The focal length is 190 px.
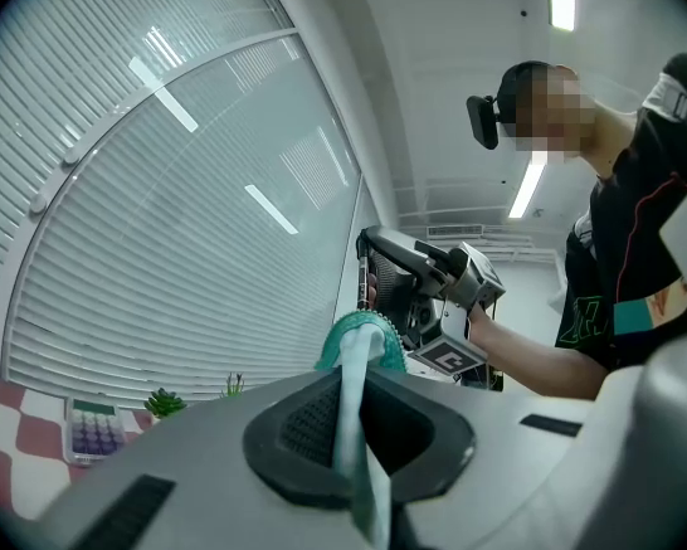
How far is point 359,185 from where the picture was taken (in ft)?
4.54

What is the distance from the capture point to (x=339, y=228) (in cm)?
109.6

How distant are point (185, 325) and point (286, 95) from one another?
93.6 centimetres

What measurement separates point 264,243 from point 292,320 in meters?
0.32

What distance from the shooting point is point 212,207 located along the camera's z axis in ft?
1.40

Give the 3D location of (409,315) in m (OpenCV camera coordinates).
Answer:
(0.081, 0.050, 0.224)

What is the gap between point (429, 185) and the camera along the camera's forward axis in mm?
2451

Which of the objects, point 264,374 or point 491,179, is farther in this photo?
point 491,179

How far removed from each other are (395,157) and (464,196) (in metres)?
1.24

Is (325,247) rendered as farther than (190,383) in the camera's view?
Yes

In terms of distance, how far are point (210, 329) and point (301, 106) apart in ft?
3.27

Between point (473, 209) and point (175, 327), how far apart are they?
11.561 feet

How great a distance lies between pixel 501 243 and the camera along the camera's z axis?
245.6cm

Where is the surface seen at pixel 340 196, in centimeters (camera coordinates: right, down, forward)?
(-2.0, -47.6, 110.6)

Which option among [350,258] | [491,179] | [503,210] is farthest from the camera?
[503,210]

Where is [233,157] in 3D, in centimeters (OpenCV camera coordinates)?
(-32.8, -34.3, 46.3)

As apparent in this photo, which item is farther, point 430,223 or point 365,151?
point 430,223

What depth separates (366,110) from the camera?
156.5 centimetres

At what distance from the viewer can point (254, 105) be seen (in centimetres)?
48.8

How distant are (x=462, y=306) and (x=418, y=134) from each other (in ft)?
8.07

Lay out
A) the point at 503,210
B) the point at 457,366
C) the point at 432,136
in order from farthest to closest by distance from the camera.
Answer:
the point at 503,210 → the point at 432,136 → the point at 457,366

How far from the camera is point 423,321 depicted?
185 mm

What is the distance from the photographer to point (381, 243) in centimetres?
20.9
